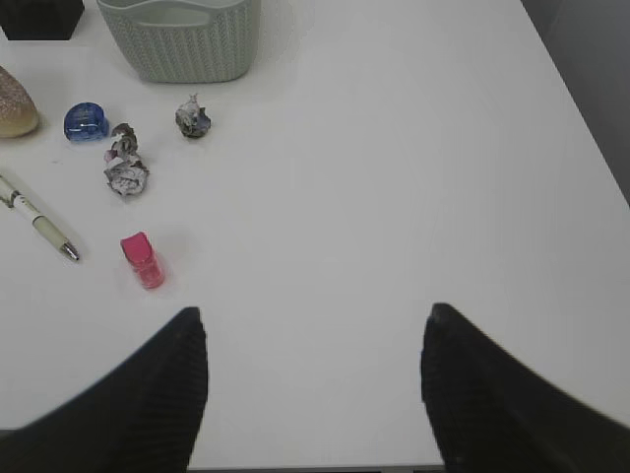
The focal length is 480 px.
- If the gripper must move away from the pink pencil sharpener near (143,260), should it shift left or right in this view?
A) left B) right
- B
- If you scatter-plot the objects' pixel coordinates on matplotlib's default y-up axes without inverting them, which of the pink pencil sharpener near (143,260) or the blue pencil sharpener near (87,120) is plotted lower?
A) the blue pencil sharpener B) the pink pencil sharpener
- A
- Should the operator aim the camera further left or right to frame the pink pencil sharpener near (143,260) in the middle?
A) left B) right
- A
